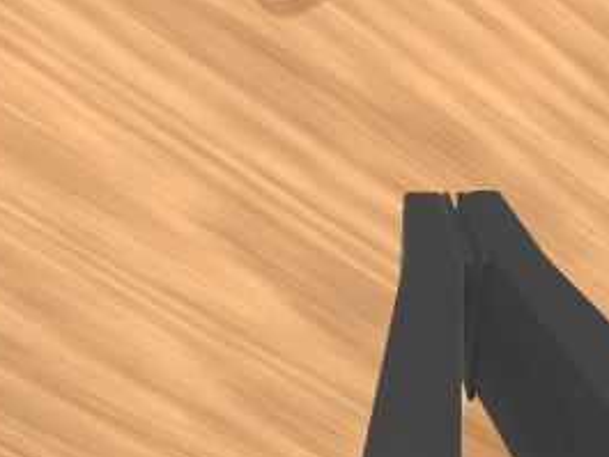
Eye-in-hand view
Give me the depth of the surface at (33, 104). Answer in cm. 15.7 centimetres or so.
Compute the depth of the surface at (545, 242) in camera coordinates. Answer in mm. The surface at (545, 242) sits about 174 millimetres away.
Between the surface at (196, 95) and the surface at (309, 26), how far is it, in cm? It's about 2.7 centimetres.
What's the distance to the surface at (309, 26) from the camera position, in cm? Roughly 15.0 centimetres from the viewpoint.
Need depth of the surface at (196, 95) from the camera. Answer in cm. Its depth is about 15.7 centimetres.
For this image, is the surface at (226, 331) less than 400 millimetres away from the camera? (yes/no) yes
